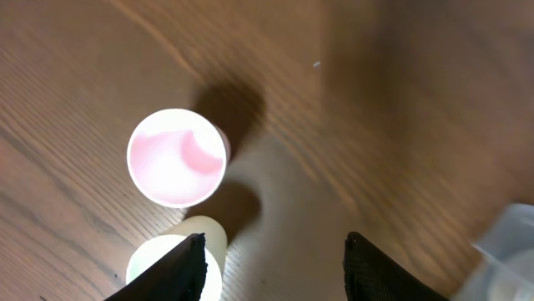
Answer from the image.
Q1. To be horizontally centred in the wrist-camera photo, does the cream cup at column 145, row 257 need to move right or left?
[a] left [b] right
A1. [b]

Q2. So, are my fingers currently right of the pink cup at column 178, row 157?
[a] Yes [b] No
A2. [a]

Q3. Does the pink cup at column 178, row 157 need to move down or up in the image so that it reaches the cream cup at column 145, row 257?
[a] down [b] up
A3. [a]

